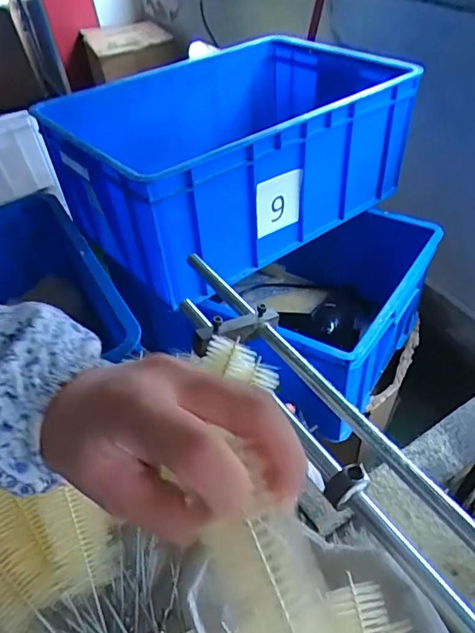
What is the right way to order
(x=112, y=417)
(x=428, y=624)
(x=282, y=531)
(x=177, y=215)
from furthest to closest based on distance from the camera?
(x=177, y=215) > (x=282, y=531) > (x=428, y=624) > (x=112, y=417)

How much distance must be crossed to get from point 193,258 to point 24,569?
358 mm

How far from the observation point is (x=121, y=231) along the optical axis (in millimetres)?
809

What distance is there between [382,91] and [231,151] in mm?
364

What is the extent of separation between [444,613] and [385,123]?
2.738 feet

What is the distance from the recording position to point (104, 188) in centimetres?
73.6

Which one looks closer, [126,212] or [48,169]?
[126,212]

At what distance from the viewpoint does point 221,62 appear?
3.687ft

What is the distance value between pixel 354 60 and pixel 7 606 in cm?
112.7

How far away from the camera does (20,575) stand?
0.35 metres

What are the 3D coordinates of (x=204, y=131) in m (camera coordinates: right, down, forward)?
(-0.081, -0.456, 1.197)

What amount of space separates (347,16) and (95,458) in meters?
1.38

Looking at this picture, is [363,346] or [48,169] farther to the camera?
[48,169]

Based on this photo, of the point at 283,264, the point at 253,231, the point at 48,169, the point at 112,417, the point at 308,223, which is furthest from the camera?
the point at 48,169

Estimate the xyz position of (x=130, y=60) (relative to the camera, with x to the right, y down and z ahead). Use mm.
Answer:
(-476, -1141, 2165)

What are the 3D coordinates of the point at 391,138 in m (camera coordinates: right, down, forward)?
(0.302, -0.350, 0.954)

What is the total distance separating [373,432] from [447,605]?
12.7 cm

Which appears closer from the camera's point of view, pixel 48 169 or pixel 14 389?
pixel 14 389

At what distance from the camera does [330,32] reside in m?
1.35

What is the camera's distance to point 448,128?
141.7 cm

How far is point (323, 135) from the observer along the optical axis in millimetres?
831

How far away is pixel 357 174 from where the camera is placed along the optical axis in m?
0.95

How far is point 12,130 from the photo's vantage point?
1479 millimetres
